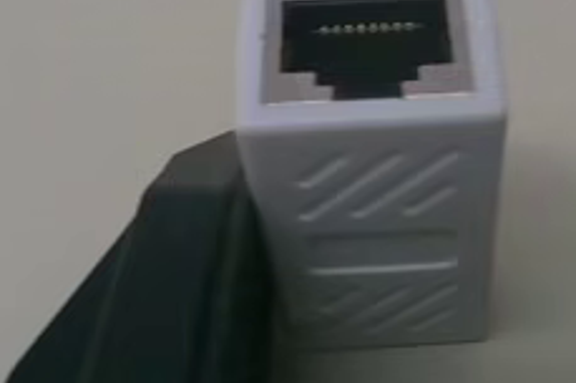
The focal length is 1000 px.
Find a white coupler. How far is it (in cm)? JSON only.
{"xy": [376, 149], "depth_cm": 7.7}
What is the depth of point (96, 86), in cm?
10.8
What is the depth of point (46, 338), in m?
0.07
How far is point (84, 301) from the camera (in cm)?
7.1
